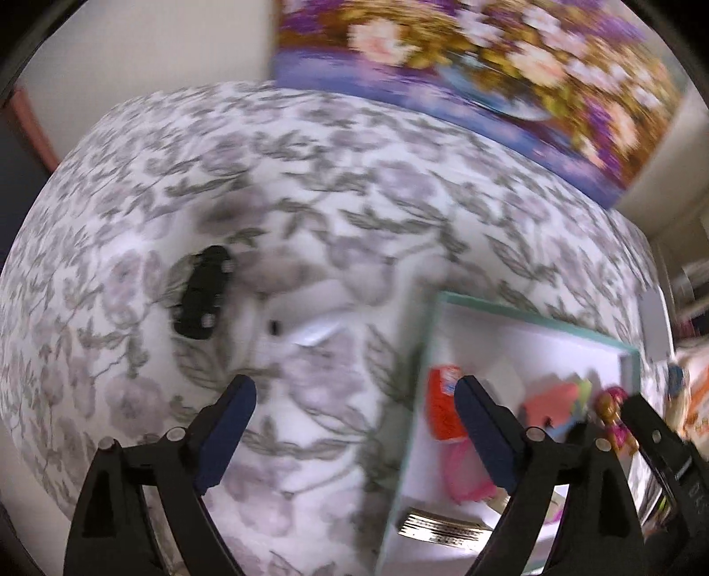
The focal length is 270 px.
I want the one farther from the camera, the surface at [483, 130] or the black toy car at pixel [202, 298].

From the camera's viewpoint, the farther of the surface at [483, 130] and the black toy car at pixel [202, 298] is the surface at [483, 130].

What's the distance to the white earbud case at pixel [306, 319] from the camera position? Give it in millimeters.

The white earbud case at pixel [306, 319] sits 165 mm from the camera.

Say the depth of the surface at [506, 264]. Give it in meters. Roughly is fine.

Along the camera's viewing axis, the surface at [506, 264] is 0.23 m out.

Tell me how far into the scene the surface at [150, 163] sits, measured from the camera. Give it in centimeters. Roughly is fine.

The distance between the lens and the surface at [150, 163] is 24 cm.

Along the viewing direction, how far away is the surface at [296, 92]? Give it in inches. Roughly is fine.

The surface at [296, 92] appears at a camera distance of 12 in.

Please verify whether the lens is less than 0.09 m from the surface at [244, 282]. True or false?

False.

